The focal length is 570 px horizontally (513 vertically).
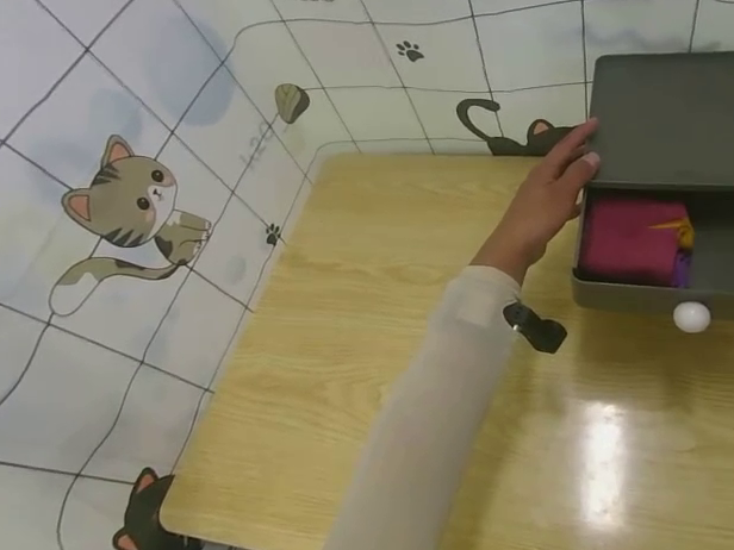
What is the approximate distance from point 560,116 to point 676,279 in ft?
1.130

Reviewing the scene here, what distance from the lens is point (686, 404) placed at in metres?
0.546

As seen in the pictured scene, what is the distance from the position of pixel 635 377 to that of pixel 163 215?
534 mm

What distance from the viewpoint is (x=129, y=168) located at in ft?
1.945

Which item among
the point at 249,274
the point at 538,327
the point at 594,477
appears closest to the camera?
the point at 538,327

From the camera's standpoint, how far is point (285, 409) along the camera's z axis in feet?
2.303

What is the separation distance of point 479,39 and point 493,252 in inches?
11.99

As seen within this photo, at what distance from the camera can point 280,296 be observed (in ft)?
2.611

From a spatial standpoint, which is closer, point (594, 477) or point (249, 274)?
point (594, 477)

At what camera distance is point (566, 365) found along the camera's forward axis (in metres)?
0.613

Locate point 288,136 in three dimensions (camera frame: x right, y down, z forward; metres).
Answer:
(-0.107, -0.213, 0.798)

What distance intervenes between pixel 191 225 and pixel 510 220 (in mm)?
364

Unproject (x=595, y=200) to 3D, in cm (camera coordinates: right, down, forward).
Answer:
(21.6, -7.8, 50.8)

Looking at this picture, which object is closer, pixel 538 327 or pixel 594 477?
pixel 538 327

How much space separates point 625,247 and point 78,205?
1.582ft

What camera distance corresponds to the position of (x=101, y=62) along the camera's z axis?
545 millimetres

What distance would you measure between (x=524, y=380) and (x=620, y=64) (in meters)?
0.396

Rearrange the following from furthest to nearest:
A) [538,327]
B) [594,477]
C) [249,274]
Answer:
[249,274]
[594,477]
[538,327]

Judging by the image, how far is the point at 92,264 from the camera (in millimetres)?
569

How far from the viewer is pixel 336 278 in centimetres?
79.7

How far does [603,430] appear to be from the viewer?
56.0 cm

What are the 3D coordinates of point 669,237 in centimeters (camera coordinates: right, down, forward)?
(25.9, -3.5, 45.1)
